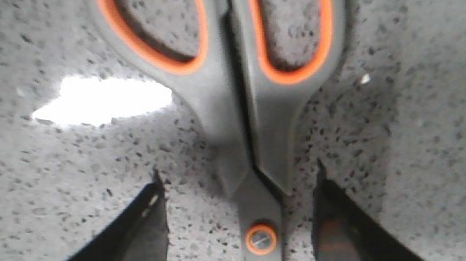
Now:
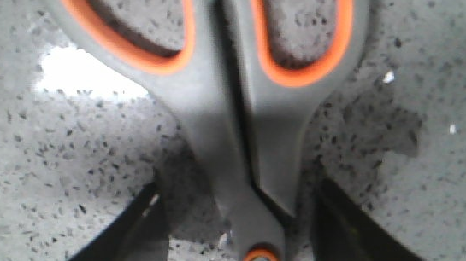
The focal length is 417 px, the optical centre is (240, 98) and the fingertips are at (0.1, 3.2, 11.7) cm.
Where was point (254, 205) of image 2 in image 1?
[255, 185]
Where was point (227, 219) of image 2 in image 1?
[232, 200]
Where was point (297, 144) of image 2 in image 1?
[291, 133]
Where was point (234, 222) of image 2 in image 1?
[238, 201]
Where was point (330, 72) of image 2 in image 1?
[316, 72]
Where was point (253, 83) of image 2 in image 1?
[254, 81]
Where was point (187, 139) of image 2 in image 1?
[199, 131]
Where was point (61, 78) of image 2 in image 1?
[97, 79]
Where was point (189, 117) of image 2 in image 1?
[202, 110]
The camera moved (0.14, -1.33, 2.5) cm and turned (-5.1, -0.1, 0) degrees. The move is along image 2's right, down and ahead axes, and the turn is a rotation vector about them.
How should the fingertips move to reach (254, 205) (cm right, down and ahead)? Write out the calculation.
In image 1: (255, 185)
Lens distortion: small
Without the rotation = (255, 185) rotated by (5.1, 0.1, 0) degrees = (256, 147)
Shift in y = 147 - 205 = -58 px
Pixels from centre = 147 - 98 = 49 px
Depth = (focal length × move down - pixels from centre × move ahead) / shift = (417 × (-1.33) - 49 × 2.5) / (-58) = (-554.61 - 122.5) / (-58) = -677.11 / (-58) = 11.7 cm
Right of the camera = (x - centre x) × depth / focal length = (254 - 240) × 11.7 / 417 = 0.4 cm
Down from the camera = (y - centre y) × depth / focal length = (205 - 98) × 11.7 / 417 = 3.0 cm
Offset = (right, down, depth) - fingertips = (0.4, 3.0, 11.7) - (0.1, 3.2, 11.7) = (0.3, -0.2, 0.0) cm
Between the fingers? yes
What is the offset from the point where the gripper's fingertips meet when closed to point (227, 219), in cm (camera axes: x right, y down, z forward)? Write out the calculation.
In image 1: (232, 200)
Lens distortion: small
Without the rotation = (232, 200) rotated by (5.1, 0.1, 0) degrees = (233, 161)
Shift in y = 161 - 219 = -58 px
Pixels from centre = 161 - 98 = 63 px
Depth = (focal length × move down - pixels from centre × move ahead) / shift = (417 × (-1.33) - 63 × 2.5) / (-58) = (-554.61 - 157.5) / (-58) = -712.11 / (-58) = 12.3 cm
Right of the camera = (x - centre x) × depth / focal length = (227 - 240) × 12.3 / 417 = -0.4 cm
Down from the camera = (y - centre y) × depth / focal length = (219 - 98) × 12.3 / 417 = 3.6 cm
Offset = (right, down, depth) - fingertips = (-0.4, 3.6, 12.3) - (0.1, 3.2, 11.7) = (-0.5, 0.4, 0.6) cm
Between the fingers? yes
